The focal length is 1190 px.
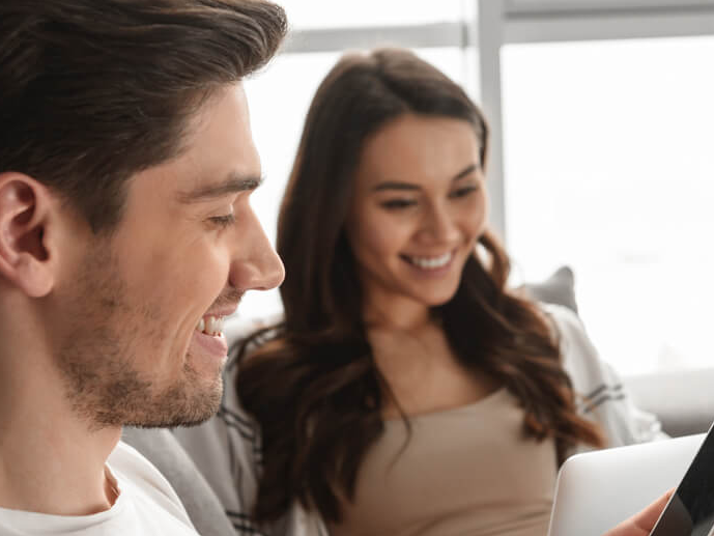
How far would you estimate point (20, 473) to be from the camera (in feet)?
2.45

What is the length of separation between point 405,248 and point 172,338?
0.91 metres

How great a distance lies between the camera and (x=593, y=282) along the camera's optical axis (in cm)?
270

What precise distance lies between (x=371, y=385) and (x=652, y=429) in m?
0.49

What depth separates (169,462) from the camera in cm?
136

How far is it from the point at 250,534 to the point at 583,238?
1339mm

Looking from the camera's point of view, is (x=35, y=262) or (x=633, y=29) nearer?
(x=35, y=262)

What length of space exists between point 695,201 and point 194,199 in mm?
2072

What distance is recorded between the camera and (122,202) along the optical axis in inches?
29.7

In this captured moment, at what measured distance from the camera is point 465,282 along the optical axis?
5.92 feet

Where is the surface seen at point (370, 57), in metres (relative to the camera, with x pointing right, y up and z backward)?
(0.02, 0.30, -1.71)

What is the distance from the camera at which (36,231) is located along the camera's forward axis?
730 mm

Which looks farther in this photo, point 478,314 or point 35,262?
point 478,314

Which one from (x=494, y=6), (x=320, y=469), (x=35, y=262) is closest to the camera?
(x=35, y=262)

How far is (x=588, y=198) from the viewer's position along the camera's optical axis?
2.64 metres

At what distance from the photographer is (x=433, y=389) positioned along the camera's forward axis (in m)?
1.70

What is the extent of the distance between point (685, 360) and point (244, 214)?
6.90 feet

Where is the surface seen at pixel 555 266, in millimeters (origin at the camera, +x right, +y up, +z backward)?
(448, 2, -2665)

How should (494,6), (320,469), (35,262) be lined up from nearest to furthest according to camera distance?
(35,262), (320,469), (494,6)

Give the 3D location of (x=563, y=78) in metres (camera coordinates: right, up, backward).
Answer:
(0.45, 0.41, -2.57)

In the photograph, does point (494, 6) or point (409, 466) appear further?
point (494, 6)

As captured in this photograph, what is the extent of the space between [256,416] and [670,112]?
1405 mm

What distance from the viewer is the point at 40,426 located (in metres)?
0.75
